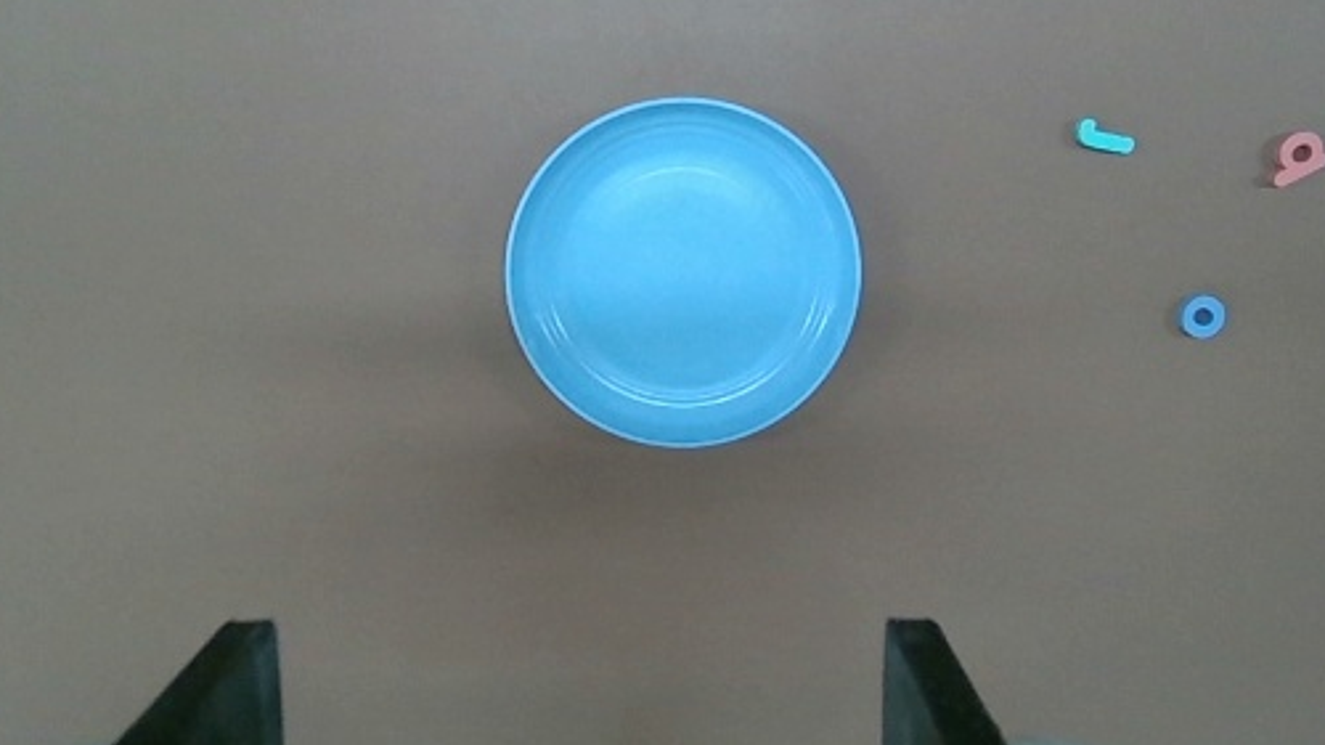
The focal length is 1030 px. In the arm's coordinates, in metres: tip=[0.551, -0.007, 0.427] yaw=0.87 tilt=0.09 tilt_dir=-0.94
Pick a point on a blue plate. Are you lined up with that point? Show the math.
Blue plate: pixel (685, 242)
Going straight down, the gripper lands at: (648, 227)
Gap right in the picture ≈ 0.021 m
Gap up in the picture ≈ -0.009 m
Picture right, in the arm's axes = (cos(yaw), sin(yaw)) = (cos(0.87), sin(0.87)) = (0.645, 0.764)
Picture up, in the arm's axes = (-sin(yaw), cos(yaw)) = (-0.764, 0.645)
Move = gap right · picture right + gap up · picture up = 0.021 · (0.645, 0.764) + (-0.009) · (-0.764, 0.645) = (0.020, 0.010) m
Goal = tip + move = (0.551, -0.007) + (0.020, 0.010) = (0.571, 0.003) m
Distance to move = √(0.020² + 0.010²) = 0.022 m
Lined up (within 0.02 m)? 0.022 ≥ 0.02, so no
